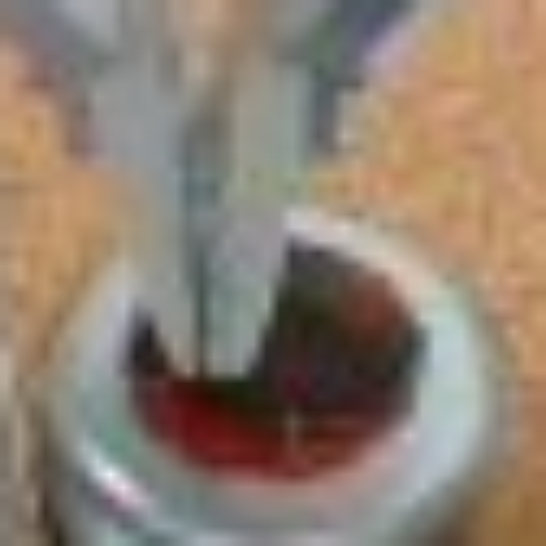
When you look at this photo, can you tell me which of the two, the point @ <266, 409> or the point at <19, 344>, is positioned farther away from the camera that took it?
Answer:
The point at <19, 344>.
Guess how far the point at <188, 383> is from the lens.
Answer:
About 18.9 cm.
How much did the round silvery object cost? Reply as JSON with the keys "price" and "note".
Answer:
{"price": null, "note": "The price can't be told from the photo."}
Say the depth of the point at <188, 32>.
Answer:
About 31.4 cm.
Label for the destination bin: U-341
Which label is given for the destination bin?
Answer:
U-341
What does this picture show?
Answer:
Grey gripper jaws reach down to the top of a round, silvery object with a dark and red patch in its middle, on a speckled tan surface.
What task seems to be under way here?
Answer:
Possibly gripping something at the round object's top
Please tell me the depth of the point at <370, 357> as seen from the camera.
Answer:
About 19.2 cm.
